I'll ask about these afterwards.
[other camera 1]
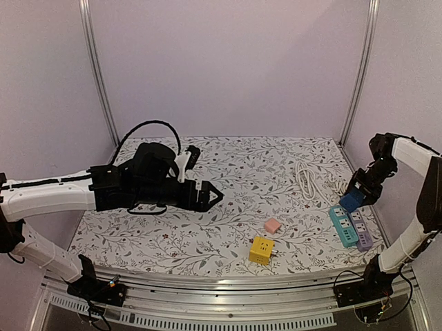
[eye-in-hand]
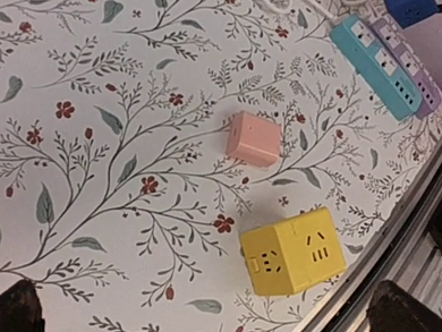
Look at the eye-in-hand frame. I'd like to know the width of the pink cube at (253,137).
5.2 cm, roughly.

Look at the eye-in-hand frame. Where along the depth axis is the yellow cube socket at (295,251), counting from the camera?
Looks like 27.7 cm.

